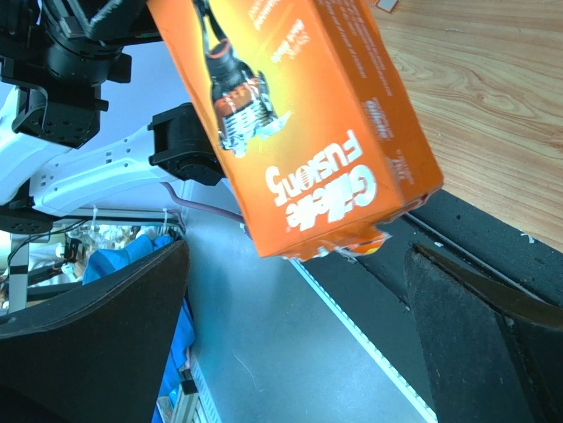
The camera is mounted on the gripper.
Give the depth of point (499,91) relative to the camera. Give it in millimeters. 263
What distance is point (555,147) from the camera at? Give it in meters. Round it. 0.23
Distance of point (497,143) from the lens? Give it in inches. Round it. 10
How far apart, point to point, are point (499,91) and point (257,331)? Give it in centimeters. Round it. 42
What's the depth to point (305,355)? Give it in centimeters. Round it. 44
